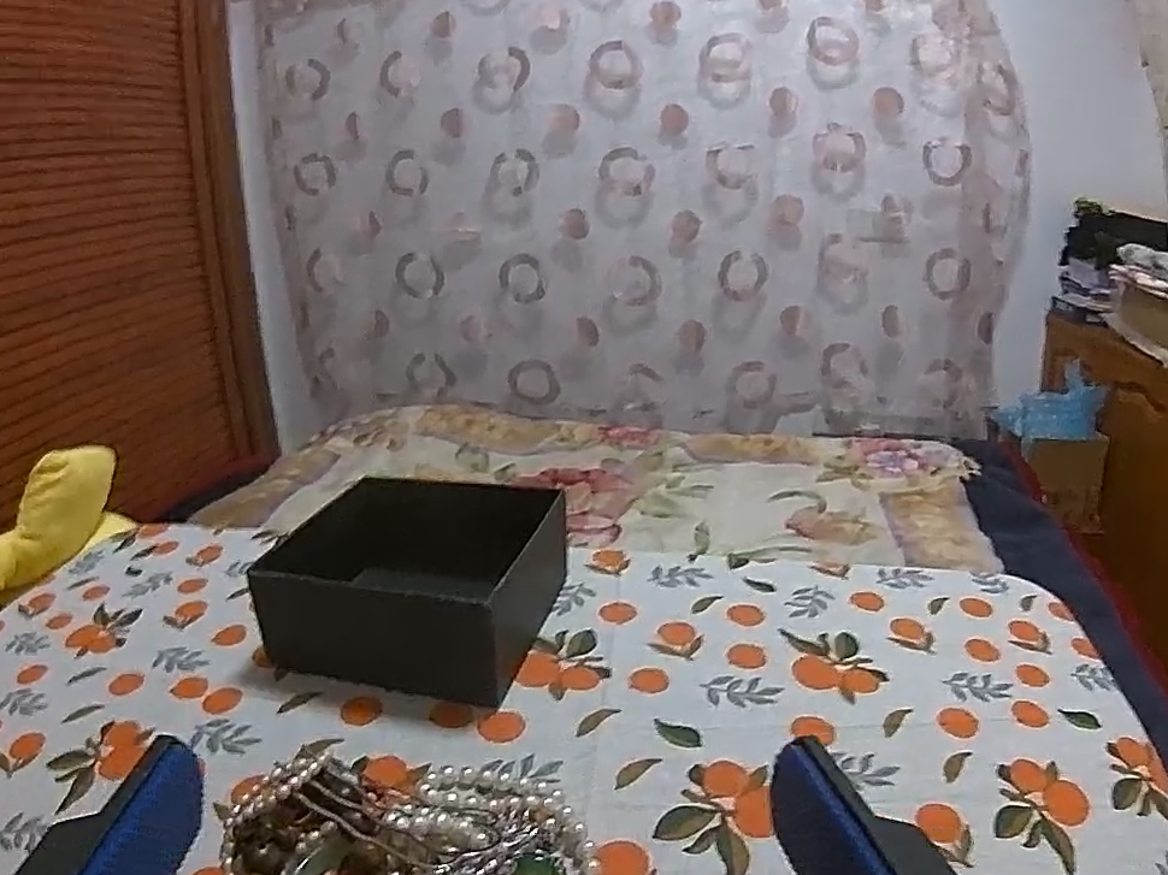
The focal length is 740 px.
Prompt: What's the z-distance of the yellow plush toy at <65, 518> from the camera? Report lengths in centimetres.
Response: 66.4 cm

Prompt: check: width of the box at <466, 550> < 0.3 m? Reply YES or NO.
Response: YES

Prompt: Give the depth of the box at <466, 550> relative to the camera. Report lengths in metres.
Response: 0.440 m

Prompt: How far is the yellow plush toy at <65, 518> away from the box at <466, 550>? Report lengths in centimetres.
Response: 47.1 cm

